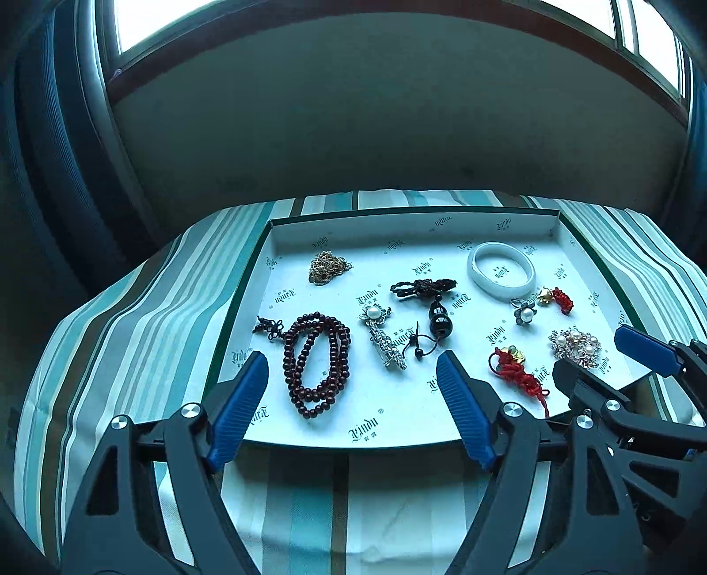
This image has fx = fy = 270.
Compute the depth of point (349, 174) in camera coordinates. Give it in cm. 61 cm
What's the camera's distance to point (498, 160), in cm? 56 cm
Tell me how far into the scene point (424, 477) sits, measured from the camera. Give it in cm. 13 cm
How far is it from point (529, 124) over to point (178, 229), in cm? 103 cm
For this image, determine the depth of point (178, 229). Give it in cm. 71 cm
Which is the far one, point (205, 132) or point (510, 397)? point (205, 132)
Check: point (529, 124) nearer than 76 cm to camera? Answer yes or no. yes
